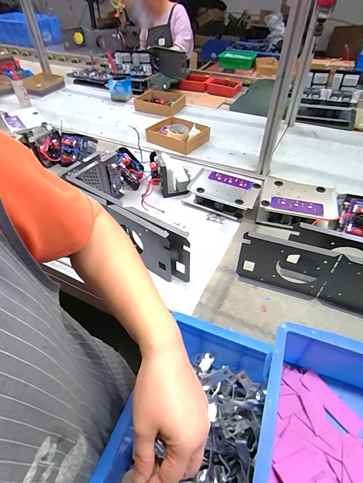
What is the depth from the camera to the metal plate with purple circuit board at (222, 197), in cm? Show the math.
Opposite edges: (191, 181), (255, 203)
True size across the line of sight ≈ 21.0 cm
Apparent size = √((255 − 191)² + (203 − 181)²) = 68 px
Focal length ≈ 270 px
Distance = focal length × true size / apparent size = 270 × 21.0 / 68 = 83.4 cm
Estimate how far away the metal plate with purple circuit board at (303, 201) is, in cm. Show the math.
Opposite edges: (261, 193), (337, 207)
True size across the line of sight ≈ 22.9 cm
Apparent size = √((337 − 261)² + (207 − 193)²) = 77 px
Distance = focal length × true size / apparent size = 270 × 22.9 / 77 = 80.3 cm
